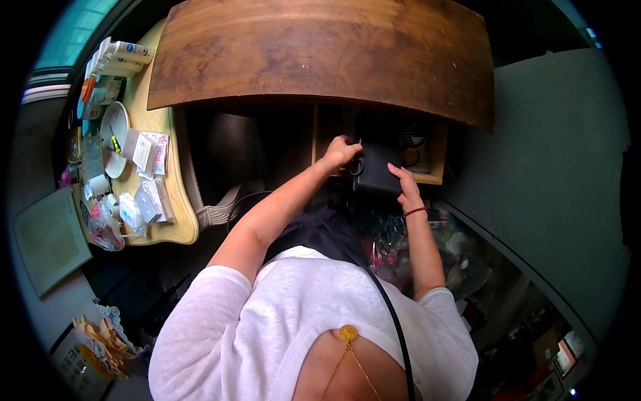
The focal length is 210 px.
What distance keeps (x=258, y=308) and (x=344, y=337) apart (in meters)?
0.098

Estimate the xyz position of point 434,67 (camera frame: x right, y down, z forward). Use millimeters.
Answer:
(231, -270, 315)

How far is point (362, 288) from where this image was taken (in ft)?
0.853

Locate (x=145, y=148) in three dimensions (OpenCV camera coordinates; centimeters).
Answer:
(-56.7, -16.1, 46.0)

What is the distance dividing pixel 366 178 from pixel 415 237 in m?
0.174

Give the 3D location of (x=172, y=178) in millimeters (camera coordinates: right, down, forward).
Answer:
(-479, -64, 526)

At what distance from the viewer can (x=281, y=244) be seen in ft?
1.320

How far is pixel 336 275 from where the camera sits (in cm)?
27.8

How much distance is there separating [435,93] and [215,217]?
0.793 meters

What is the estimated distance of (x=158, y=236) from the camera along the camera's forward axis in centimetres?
60.2

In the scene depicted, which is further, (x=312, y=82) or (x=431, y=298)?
(x=312, y=82)

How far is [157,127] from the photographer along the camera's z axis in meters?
0.477

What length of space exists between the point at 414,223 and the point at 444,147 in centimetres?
27.9

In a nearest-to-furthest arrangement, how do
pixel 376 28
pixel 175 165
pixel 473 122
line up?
pixel 376 28, pixel 473 122, pixel 175 165

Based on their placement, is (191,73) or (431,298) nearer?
(431,298)

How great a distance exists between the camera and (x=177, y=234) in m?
0.580

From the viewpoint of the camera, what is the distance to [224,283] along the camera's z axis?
0.201m

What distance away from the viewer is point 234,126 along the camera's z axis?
3.903ft

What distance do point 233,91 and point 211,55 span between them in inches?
4.79

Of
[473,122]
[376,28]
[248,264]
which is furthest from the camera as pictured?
[473,122]

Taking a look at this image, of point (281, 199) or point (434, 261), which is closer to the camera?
point (281, 199)

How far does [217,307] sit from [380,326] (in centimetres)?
18.9

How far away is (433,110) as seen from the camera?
1.111ft
